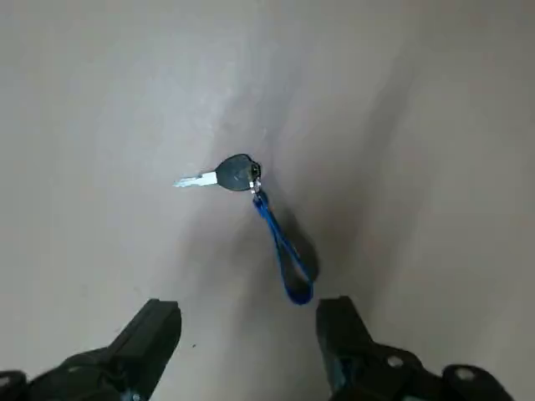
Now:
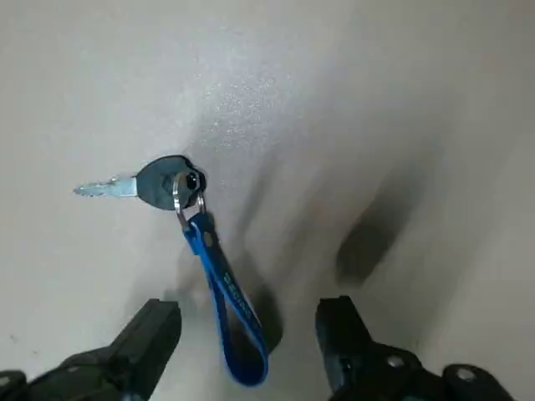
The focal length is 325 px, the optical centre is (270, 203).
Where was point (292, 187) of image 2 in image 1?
[319, 167]
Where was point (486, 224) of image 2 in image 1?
[449, 180]
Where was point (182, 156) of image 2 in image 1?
[245, 154]
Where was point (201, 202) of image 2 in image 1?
[259, 184]
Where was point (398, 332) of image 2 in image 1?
[397, 259]
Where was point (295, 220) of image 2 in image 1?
[322, 190]
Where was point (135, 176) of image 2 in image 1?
[215, 170]
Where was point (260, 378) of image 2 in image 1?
[308, 299]
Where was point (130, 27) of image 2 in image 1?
[204, 71]
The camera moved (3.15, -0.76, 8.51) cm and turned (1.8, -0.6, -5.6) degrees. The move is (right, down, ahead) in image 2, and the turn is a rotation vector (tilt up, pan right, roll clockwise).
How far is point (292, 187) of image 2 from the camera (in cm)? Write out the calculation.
Same point in image 1: (319, 167)
Lens distortion: small
Without the rotation = (319, 167) rotated by (-1.8, 0.6, 5.6) degrees = (325, 182)
Parallax in x = 325 - 292 = 33 px
Pixels from centre = 325 - 270 = 55 px
Depth = (focal length * move right - pixels from centre * move ahead) / parallax = (325 * 3.15 - 55 * 8.51) / 33 = (1023.75 - 468.05) / 33 = 555.7 / 33 = 16.8 cm
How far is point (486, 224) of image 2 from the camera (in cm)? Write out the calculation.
Same point in image 1: (449, 180)
Lens distortion: small
Without the rotation = (449, 180) rotated by (-1.8, 0.6, 5.6) degrees = (454, 208)
Parallax in x = 454 - 486 = -32 px
Pixels from centre = 454 - 270 = 184 px
Depth = (focal length * move right - pixels from centre * move ahead) / parallax = (325 * 3.15 - 184 * 8.51) / (-32) = (1023.75 - 1565.84) / (-32) = -542.09 / (-32) = 16.9 cm
